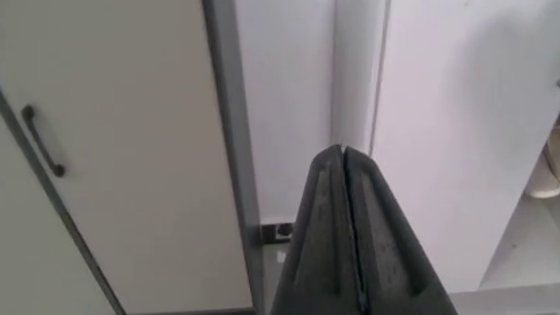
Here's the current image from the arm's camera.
[request] Can you tell if the spot at [424, 68] is closer to the camera than the spot at [130, 188]? Write 1 for yes and 0 for no.
[reply] 1
[request] Out of the spot at [94, 14] and the spot at [516, 289], which is closer in?
[reply] spot at [94, 14]
[request] Are the camera and the spot at [94, 179] less than 800 mm apart? Write 1 for yes and 0 for no.
[reply] 1
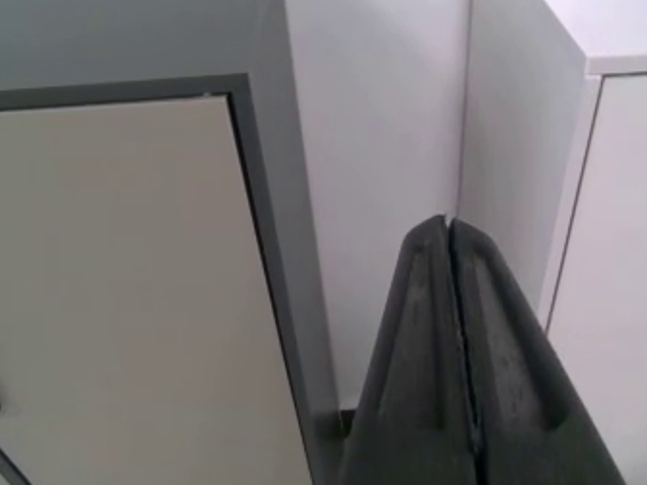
[request] Can you tell if the spot at [413, 212] is closer to the camera than the spot at [476, 35]? Write 1 for yes and 0 for no.
[reply] 0
[request] Out of the spot at [176, 51] and the spot at [131, 287], which is closer in?
[reply] spot at [176, 51]
[request] Are the camera and the spot at [218, 301] less than 200 mm apart? Write 1 for yes and 0 for no.
[reply] 0
